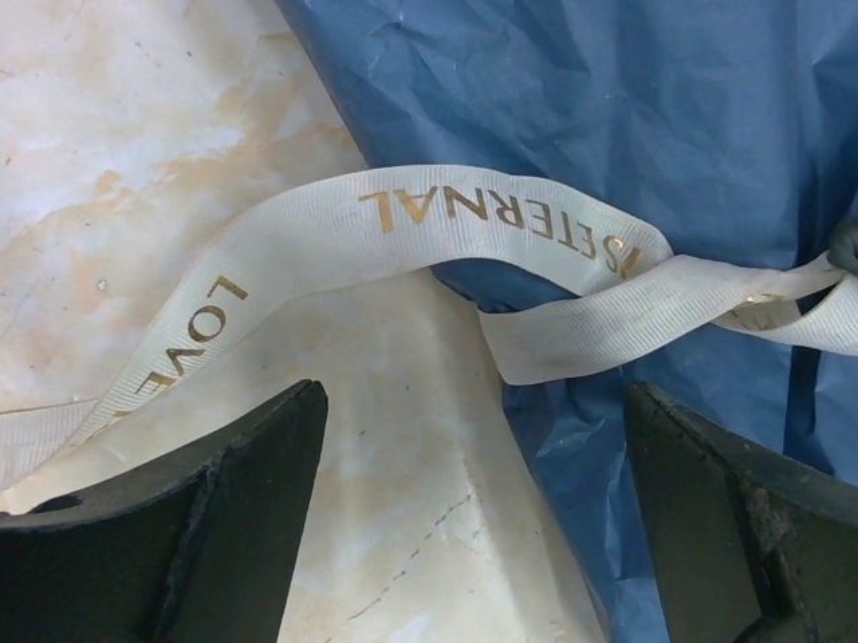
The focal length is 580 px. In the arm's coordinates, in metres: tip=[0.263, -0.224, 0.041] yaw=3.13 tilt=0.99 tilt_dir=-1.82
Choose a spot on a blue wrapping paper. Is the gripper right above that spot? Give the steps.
Blue wrapping paper: pixel (712, 110)
Where the gripper would land: (440, 392)
Gap right in the picture ≈ 0.039 m
Gap up in the picture ≈ 0.063 m
Picture right, in the arm's axes = (cos(yaw), sin(yaw)) = (cos(3.13), sin(3.13)) = (-1.000, 0.012)
Picture up, in the arm's axes = (-sin(yaw), cos(yaw)) = (-0.012, -1.000)
Move = gap right · picture right + gap up · picture up = 0.039 · (-1.000, 0.012) + 0.063 · (-0.012, -1.000) = (-0.040, -0.063) m
Target = tip + move = (0.263, -0.224) + (-0.040, -0.063) = (0.223, -0.287) m
Distance to move = √((-0.040)² + (-0.063)²) = 0.075 m
Lined up (within 0.02 m)? 0.075 ≥ 0.02, so no
